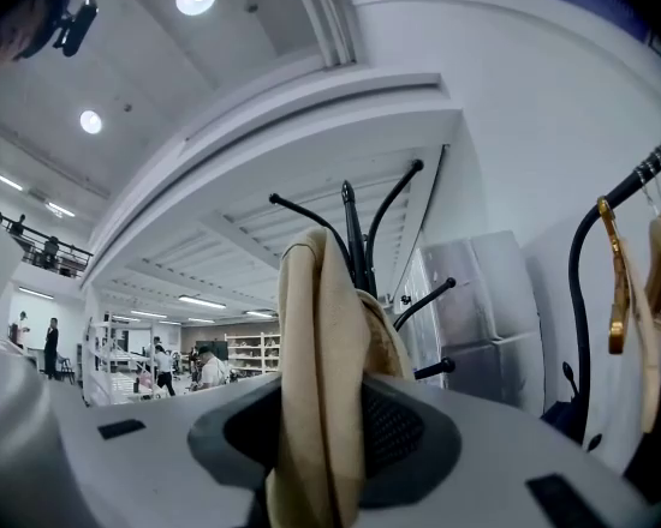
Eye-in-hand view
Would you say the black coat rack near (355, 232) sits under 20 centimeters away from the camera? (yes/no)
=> No
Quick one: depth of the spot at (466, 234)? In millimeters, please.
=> 943
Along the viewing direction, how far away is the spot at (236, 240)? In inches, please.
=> 70.2
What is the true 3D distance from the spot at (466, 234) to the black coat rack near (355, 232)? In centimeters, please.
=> 97.0
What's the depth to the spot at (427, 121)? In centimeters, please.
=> 75.6
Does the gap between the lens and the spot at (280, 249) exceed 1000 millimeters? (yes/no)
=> Yes
